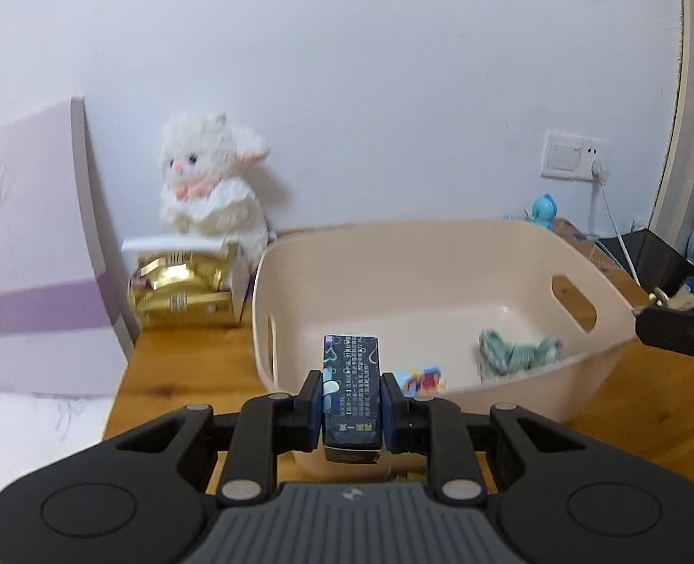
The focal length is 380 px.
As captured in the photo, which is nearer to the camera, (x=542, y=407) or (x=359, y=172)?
(x=542, y=407)

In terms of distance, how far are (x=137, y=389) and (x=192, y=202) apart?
0.813 ft

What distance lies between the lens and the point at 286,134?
0.55 metres

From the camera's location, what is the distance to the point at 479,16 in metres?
0.47

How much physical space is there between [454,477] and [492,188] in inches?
26.06

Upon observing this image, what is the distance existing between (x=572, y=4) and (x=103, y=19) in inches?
31.35

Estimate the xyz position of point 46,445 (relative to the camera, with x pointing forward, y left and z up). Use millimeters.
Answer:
(523, 610, -325)

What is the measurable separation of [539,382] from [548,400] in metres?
0.04

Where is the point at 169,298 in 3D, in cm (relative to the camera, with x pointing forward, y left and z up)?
(41.1, 20.9, -1.8)

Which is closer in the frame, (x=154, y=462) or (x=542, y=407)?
(x=154, y=462)

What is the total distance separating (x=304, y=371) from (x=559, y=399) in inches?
9.52

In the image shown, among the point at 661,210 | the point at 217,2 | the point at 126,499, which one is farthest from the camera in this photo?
the point at 661,210

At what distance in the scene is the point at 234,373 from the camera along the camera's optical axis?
37.1 centimetres

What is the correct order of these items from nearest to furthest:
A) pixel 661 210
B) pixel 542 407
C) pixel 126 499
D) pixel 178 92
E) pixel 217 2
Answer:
pixel 126 499 < pixel 542 407 < pixel 217 2 < pixel 178 92 < pixel 661 210

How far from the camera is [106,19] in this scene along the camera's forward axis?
1.283ft

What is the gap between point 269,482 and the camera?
0.06 m

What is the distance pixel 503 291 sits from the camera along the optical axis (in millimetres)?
425

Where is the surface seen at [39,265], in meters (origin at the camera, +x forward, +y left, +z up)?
(0.496, 0.539, 0.033)

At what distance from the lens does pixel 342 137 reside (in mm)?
566

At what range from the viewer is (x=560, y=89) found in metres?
0.54

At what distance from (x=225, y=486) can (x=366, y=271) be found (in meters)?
0.34

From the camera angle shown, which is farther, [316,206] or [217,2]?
[316,206]

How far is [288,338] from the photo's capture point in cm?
38.1
